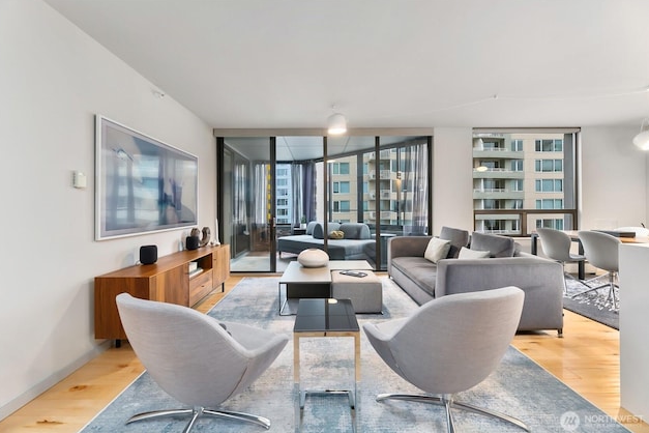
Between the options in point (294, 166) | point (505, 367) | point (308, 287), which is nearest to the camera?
point (505, 367)

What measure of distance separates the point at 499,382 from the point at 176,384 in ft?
6.29

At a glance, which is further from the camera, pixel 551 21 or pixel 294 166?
pixel 294 166

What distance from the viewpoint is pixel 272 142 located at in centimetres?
541

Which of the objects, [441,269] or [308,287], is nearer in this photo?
[441,269]

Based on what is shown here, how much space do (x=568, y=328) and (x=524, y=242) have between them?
2.70m

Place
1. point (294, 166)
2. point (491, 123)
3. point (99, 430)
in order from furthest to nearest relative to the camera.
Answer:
point (294, 166) > point (491, 123) > point (99, 430)

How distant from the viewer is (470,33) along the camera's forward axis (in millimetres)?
2433

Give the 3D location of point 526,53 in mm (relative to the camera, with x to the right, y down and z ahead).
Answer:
(1712, -1384, 2729)

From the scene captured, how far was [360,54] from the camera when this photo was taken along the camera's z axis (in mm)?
2738

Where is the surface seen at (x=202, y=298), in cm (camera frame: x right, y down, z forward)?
(-140, 94, 368)

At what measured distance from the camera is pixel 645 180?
5297 millimetres

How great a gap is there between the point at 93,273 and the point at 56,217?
0.55 metres

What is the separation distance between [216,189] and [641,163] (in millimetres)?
7041

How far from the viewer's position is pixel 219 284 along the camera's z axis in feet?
13.6

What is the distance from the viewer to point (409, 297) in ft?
12.8

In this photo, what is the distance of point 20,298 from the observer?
1877 millimetres

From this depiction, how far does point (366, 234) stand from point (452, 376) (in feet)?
13.5

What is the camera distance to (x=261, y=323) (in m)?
3.09

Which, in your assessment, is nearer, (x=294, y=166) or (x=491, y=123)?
(x=491, y=123)

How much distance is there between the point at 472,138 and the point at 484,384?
429 centimetres

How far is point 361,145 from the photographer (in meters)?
5.53

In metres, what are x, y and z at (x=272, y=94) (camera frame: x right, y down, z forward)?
(-0.60, -1.40, 3.70)
